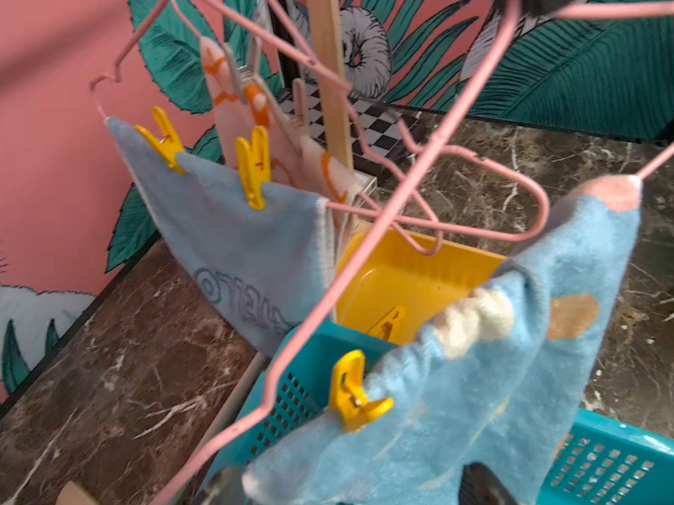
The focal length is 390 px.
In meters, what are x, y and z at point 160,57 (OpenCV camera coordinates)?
(-0.270, -0.278, 0.607)

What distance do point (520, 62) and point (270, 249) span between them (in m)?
0.607

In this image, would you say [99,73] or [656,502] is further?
[99,73]

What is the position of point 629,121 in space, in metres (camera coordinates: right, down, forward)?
(0.512, -0.214, 0.671)

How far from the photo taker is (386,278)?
20.18 inches

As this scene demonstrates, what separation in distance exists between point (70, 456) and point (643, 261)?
2.323 feet

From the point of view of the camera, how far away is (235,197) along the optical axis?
12.25 inches

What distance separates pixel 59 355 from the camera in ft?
1.641

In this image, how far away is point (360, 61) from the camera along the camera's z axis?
32.41 inches

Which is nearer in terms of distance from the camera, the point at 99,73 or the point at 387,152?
the point at 99,73

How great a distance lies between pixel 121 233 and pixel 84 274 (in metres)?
0.077

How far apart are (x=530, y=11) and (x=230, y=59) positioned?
1.013 ft

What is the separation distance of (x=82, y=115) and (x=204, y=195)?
31.0cm

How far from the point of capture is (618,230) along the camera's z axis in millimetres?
193

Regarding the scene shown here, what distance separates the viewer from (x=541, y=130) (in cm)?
66.8

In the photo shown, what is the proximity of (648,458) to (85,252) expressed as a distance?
2.165 feet

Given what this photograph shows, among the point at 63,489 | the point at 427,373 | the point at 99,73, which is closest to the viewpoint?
the point at 427,373

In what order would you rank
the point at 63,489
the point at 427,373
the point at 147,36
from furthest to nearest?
the point at 147,36 > the point at 63,489 > the point at 427,373

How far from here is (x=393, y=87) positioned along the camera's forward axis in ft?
2.702

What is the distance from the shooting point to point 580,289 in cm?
19.9

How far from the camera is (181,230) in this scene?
1.385ft

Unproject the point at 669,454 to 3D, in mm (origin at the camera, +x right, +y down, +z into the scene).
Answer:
(234, 134, 266)

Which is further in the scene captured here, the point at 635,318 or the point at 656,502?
the point at 635,318
